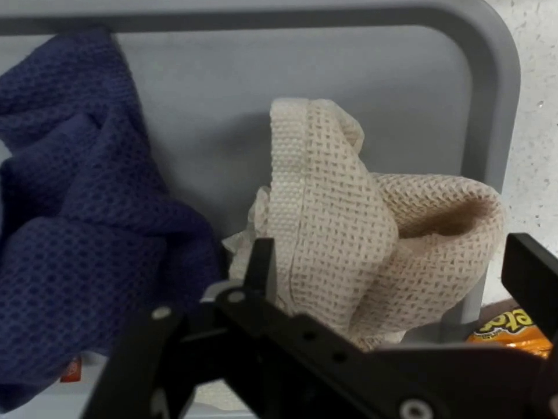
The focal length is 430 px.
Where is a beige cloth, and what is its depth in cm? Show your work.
Location: (387, 237)
Edge pixels: (270, 186), (467, 292)
Size in the image = √((467 − 270)² + (292 − 186)²) = 224 px
Actual size ≈ 10.4 cm
Depth = focal length × actual size ÷ size in the image = 430 × 10.4 ÷ 224 = 20.0 cm
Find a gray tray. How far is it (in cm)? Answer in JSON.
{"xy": [411, 61], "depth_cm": 23.1}
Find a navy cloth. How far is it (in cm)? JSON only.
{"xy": [98, 249], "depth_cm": 19.0}
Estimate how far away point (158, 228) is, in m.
0.214
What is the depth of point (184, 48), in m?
0.229
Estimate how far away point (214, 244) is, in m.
0.245
